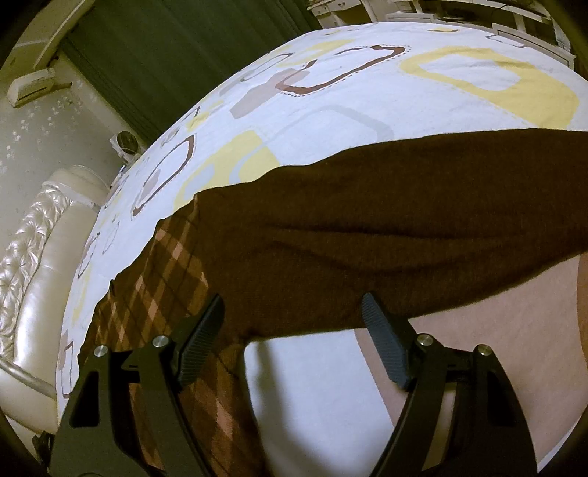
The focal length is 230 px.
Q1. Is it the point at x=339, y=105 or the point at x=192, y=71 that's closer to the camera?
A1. the point at x=339, y=105

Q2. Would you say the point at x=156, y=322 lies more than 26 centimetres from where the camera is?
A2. no

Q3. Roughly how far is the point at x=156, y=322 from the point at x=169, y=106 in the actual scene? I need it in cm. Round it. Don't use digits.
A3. two hundred eighty-two centimetres

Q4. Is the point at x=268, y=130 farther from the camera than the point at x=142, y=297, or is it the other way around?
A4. the point at x=268, y=130

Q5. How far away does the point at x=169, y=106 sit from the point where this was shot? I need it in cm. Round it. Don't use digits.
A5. two hundred six centimetres

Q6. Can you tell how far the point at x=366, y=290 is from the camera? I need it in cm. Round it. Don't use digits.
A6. twelve centimetres

